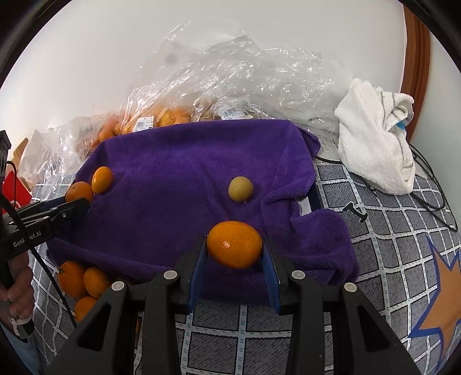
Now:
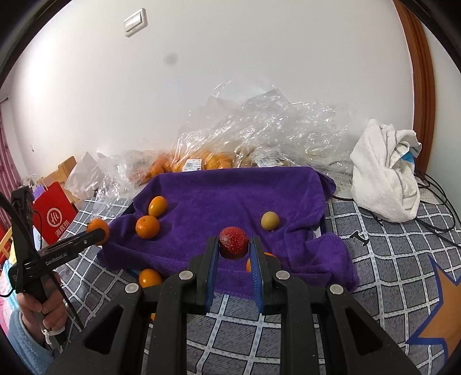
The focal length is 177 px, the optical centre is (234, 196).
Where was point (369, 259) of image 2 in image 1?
[369, 240]
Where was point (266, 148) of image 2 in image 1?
[232, 98]
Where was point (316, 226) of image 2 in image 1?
[303, 196]
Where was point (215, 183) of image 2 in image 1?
[169, 143]
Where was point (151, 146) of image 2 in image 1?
[100, 109]
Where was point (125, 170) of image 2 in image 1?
[71, 141]
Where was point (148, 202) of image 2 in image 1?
[91, 175]
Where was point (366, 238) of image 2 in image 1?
[363, 212]
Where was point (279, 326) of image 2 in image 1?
[267, 335]
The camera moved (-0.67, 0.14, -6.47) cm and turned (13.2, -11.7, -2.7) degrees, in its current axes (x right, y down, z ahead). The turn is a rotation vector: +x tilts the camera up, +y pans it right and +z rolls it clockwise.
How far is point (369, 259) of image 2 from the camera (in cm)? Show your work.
Match in image 1: (369, 240)
Lens distortion: too large to triangulate
Depth ≈ 15.5 cm
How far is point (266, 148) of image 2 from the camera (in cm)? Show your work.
Match in image 1: (232, 98)
Lens distortion: too large to triangulate
Depth ≈ 35.9 cm
